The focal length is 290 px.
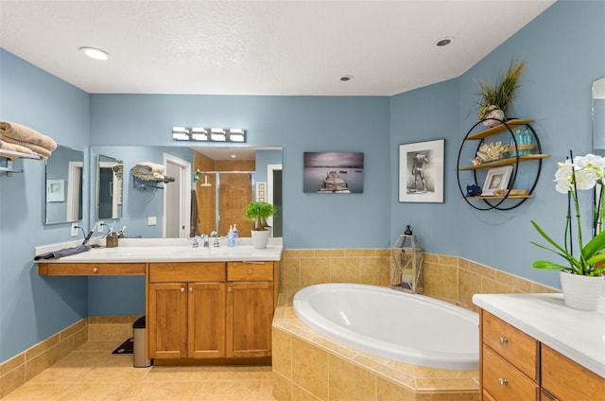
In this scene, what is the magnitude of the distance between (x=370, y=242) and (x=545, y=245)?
4.74 ft

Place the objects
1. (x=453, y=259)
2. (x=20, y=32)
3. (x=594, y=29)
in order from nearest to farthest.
(x=594, y=29)
(x=20, y=32)
(x=453, y=259)

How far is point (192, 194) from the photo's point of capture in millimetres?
2852

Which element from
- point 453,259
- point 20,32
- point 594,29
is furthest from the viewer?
point 453,259

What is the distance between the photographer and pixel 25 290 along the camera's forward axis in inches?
85.7

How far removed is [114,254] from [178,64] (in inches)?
63.7

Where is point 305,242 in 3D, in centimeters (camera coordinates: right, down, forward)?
(3, 43, 288)

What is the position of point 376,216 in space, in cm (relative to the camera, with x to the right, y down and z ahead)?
(75, 16, 289)

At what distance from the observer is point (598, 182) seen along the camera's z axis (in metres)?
1.29

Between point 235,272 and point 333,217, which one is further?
point 333,217

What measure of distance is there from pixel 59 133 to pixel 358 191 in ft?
9.03

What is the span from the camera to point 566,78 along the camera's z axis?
4.94 feet

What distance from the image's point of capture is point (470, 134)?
2.32m

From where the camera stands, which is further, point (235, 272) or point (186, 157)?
point (186, 157)

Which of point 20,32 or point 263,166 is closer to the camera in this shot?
point 20,32

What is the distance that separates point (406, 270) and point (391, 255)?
0.60 feet

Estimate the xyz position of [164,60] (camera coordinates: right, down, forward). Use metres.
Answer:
(-1.04, -1.06, 2.16)

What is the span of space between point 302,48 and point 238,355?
93.6 inches

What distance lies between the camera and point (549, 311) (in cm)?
109

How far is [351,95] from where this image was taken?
2.85 metres

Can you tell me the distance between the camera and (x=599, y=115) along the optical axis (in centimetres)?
133

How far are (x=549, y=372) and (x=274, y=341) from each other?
58.7 inches

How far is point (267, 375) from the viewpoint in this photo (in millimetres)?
2252
